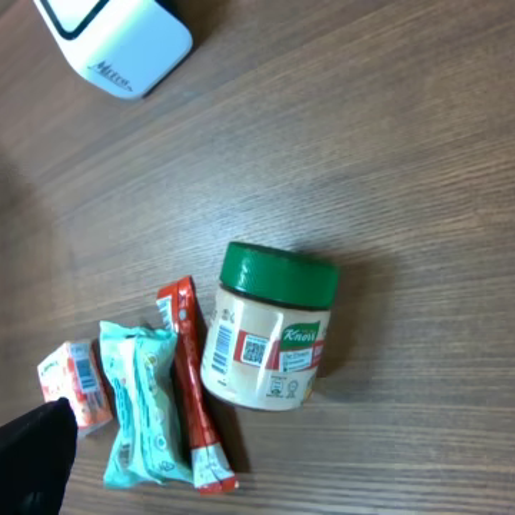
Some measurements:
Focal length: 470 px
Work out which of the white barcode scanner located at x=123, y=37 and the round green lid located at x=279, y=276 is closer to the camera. The round green lid
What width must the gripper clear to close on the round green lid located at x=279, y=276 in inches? 1.0 inches
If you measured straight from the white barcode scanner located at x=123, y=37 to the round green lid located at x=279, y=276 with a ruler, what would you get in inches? 9.1 inches
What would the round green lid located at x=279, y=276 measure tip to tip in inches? 2.5 inches
